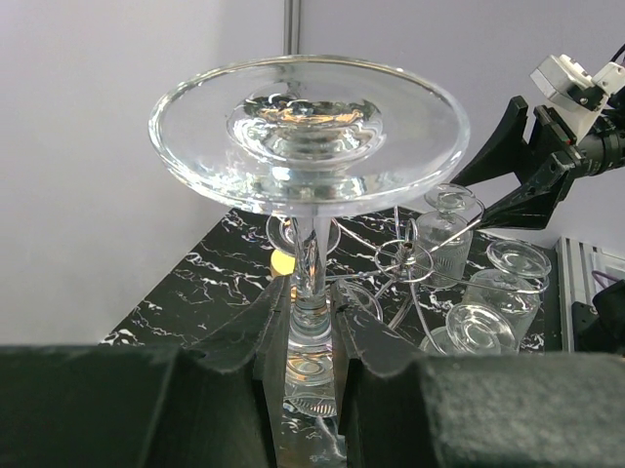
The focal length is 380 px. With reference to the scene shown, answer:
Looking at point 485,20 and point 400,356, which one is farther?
point 485,20

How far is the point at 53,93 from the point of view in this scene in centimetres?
42.4

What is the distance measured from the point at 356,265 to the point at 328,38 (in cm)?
51.4

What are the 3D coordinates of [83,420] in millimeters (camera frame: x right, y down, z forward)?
(-18, 15, 30)

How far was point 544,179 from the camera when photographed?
0.36 meters

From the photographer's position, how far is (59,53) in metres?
0.42

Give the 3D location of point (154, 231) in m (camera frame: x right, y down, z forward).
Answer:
(-0.282, -0.011, 0.672)

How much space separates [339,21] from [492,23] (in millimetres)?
310

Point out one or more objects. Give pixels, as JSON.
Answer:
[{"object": "wine glass", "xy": [311, 127]}]

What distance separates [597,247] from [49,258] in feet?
3.60

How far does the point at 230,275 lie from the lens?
76.1 centimetres

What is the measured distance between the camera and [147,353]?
0.03 meters

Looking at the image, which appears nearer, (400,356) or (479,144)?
(400,356)

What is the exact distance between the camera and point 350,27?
0.82m

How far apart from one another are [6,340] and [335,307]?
0.54 meters

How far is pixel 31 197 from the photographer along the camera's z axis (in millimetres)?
441

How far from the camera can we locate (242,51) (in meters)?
0.74
